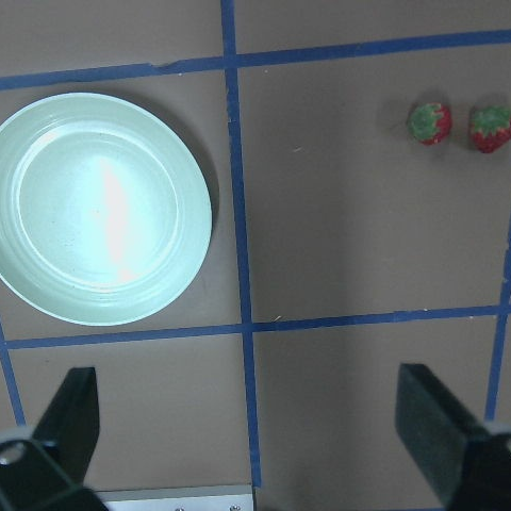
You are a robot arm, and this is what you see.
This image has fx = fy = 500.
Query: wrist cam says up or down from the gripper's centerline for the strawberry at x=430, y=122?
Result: Up, in its own frame.
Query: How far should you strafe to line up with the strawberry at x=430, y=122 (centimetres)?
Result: Around 15.0 cm to the right.
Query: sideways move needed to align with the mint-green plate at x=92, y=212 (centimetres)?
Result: Estimate: 12.0 cm to the left.
